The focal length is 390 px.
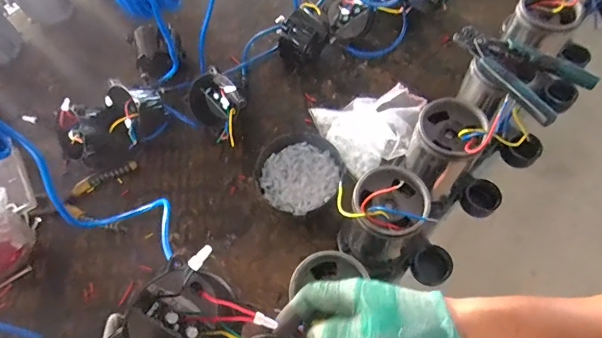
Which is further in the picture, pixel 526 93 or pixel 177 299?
pixel 526 93

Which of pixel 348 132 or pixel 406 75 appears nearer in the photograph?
pixel 348 132

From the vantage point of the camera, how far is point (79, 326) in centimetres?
58.2

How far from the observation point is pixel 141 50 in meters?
0.728

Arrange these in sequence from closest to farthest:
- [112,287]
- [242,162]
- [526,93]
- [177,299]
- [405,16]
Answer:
[177,299] < [526,93] < [112,287] < [242,162] < [405,16]

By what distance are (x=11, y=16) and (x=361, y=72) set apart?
766mm

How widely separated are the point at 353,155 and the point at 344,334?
393 millimetres

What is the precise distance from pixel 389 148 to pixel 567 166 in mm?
1190

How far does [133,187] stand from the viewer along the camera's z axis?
68.0 centimetres

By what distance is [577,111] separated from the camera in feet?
4.385

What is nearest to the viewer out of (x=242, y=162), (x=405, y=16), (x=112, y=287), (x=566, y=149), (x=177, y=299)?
(x=177, y=299)

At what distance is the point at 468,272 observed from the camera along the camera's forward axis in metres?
1.449

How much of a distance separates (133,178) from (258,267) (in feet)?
0.895

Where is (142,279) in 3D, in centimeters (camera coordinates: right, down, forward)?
(-24.7, 17.3, 61.6)

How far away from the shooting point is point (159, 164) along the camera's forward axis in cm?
70.2

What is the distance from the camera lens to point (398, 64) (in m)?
0.770

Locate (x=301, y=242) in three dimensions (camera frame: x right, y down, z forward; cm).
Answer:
(0.0, 11.6, 62.4)

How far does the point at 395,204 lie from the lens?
481 mm

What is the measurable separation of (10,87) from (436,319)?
0.897 metres

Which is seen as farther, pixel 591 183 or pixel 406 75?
pixel 591 183

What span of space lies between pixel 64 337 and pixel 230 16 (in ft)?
2.150

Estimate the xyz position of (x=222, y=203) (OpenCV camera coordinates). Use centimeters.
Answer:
(-13.3, 5.8, 67.0)

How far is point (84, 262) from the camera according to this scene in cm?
62.9
